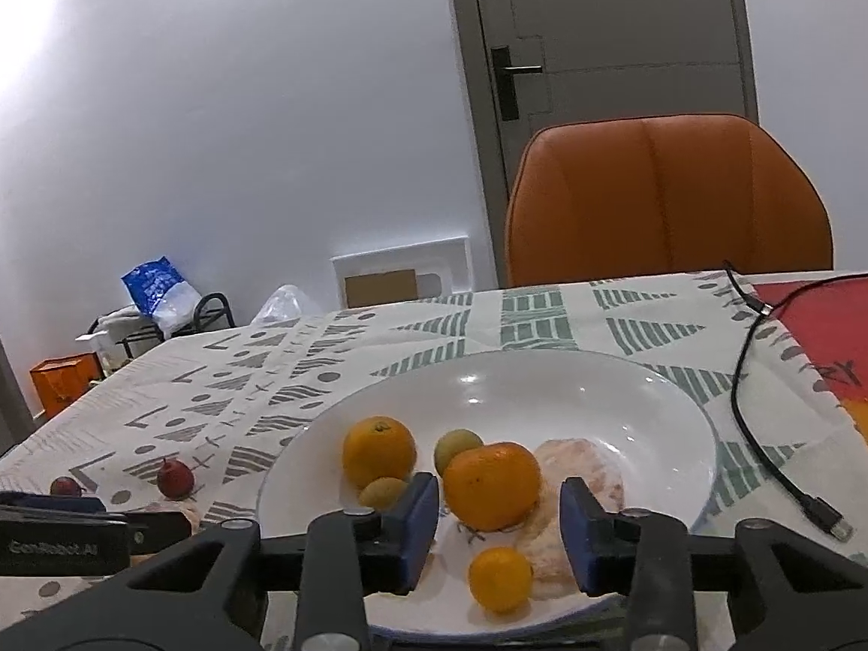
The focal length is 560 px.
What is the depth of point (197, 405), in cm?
43.3
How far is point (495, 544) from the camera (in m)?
0.238
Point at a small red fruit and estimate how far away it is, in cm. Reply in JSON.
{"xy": [173, 479], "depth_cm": 31.0}
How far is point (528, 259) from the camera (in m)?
0.736
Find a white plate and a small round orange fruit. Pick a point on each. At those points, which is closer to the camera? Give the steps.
White plate: pixel (524, 397), depth ≈ 32.4 cm
Small round orange fruit: pixel (378, 448), depth ≈ 27.8 cm
Compare the depths: 27.8 < 32.4
Closer to the camera: small round orange fruit
